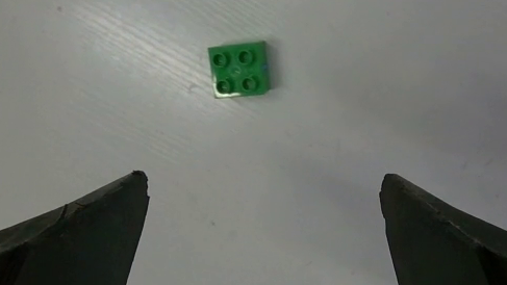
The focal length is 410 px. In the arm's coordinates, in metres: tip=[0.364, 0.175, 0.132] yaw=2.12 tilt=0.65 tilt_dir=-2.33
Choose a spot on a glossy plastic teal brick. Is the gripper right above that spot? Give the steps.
Glossy plastic teal brick: at (239, 67)
Spot straight below the gripper: (306, 115)
Offset right in the image ~ -0.038 m
Offset up in the image ~ 0.032 m
Image right, in the arm's axes = (cos(yaw), sin(yaw)) = (cos(2.12), sin(2.12)) = (-0.522, 0.853)
Image up, in the arm's axes = (-sin(yaw), cos(yaw)) = (-0.853, -0.522)
Move = offset right * image right + offset up * image up = -0.038 * (-0.522, 0.853) + 0.032 * (-0.853, -0.522) = (-0.007, -0.049) m
Target = tip + move = (0.364, 0.175) + (-0.007, -0.049) = (0.357, 0.126) m
Distance to move = sqrt((-0.007)**2 + (-0.049)**2) = 0.049 m
Lined up (within 0.02 m)? 0.049 >= 0.02, so no
